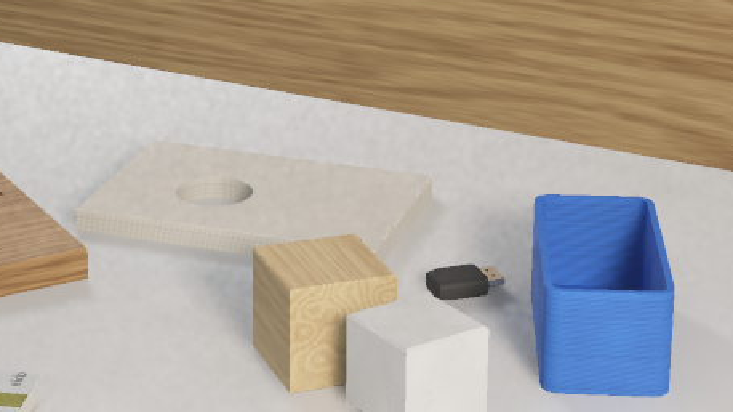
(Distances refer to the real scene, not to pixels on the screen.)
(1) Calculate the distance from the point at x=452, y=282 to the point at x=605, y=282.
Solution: about 7.0 cm
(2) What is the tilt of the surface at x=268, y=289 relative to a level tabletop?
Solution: about 90 deg
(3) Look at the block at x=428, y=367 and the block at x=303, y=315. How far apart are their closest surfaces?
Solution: about 0.8 cm
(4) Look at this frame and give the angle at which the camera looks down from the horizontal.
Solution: about 22 deg
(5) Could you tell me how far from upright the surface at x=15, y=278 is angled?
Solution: about 0 deg
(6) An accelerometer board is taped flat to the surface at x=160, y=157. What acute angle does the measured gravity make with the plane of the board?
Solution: about 90 deg
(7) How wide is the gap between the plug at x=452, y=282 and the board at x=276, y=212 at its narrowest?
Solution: about 2.7 cm
